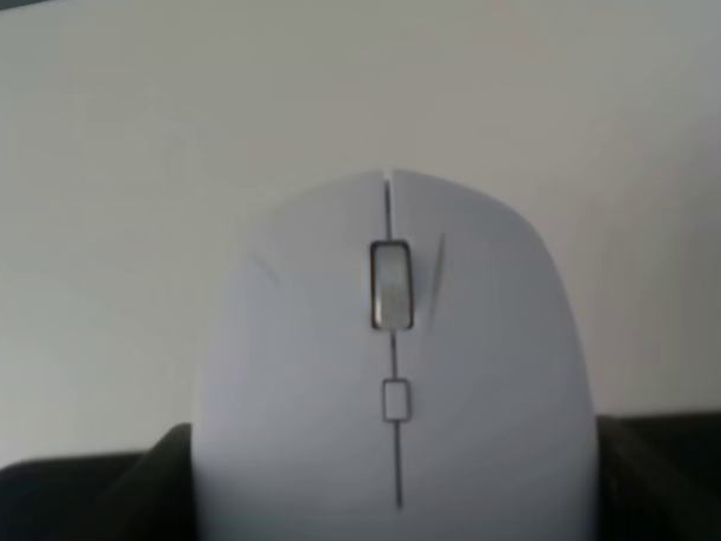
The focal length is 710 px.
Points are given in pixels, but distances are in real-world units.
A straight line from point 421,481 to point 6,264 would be 18.0 cm long.
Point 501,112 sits 21.1 cm from the camera.
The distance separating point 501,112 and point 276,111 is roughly 6.8 cm.
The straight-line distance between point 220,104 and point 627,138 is 12.2 cm.
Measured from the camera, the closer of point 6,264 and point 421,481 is point 421,481.
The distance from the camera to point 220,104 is 22.2 cm.
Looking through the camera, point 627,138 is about 20.5 cm away.
